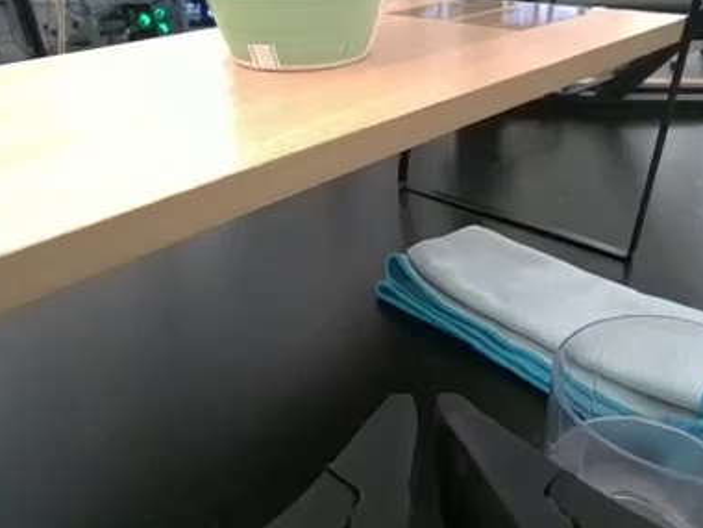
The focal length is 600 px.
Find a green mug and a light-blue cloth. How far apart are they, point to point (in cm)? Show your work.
Green mug: pixel (295, 25), depth ≈ 23.3 cm
Light-blue cloth: pixel (406, 289), depth ≈ 35.8 cm
Offset in the image plane ≈ 10.9 cm
Depth offset = 35.8 − 23.3 = 12.5 cm
Total distance = √(offset in the image plane² + depth offset²) = √(10.9² + 12.5²) = 16.6 cm
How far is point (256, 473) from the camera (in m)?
0.260
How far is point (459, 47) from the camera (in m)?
0.272
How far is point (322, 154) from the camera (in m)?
0.169
